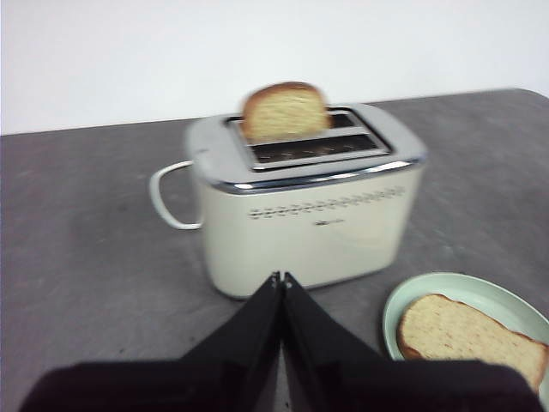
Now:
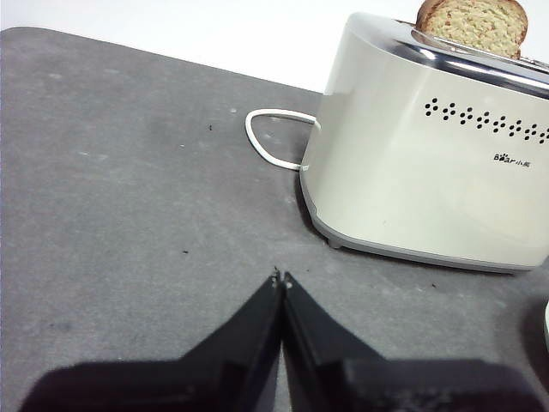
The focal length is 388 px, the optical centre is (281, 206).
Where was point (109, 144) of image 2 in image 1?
[41, 265]
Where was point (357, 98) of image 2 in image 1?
[208, 212]
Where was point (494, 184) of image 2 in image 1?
[325, 237]
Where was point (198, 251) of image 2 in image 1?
[131, 345]
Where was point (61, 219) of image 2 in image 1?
[25, 357]
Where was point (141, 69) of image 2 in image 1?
[49, 159]
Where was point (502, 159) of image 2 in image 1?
[323, 224]
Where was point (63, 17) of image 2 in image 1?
out of view
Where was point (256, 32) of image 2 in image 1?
[142, 84]
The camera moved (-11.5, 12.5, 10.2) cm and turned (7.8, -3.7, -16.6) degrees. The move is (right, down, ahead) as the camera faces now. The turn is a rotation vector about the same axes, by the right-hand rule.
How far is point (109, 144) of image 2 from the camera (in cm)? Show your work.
In image 1: (41, 265)
Lens distortion: small
Corrected for the turn = (41, 265) rotated by (-7.8, 3.7, 16.6) degrees = (56, 249)
Parallax in y = 249 − 144 = 105 px
Pixels from centre = 249 − 206 = 43 px
Depth = (focal length × move down − pixels from centre × move ahead) ÷ parallax = (388 × 12.5 − 43 × 10.2) ÷ 105 = (4850 − 438.6) ÷ 105 = 4411.4 ÷ 105 = 42.0 cm
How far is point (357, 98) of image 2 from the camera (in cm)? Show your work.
In image 1: (208, 212)
Lens distortion: small
Corrected for the turn = (208, 212) rotated by (-7.8, 3.7, 16.6) degrees = (227, 247)
Parallax in y = 247 − 98 = 149 px
Pixels from centre = 247 − 206 = 41 px
Depth = (focal length × move down − pixels from centre × move ahead) ÷ parallax = (388 × 12.5 − 41 × 10.2) ÷ 149 = (4850 − 418.2) ÷ 149 = 4431.8 ÷ 149 = 29.7 cm
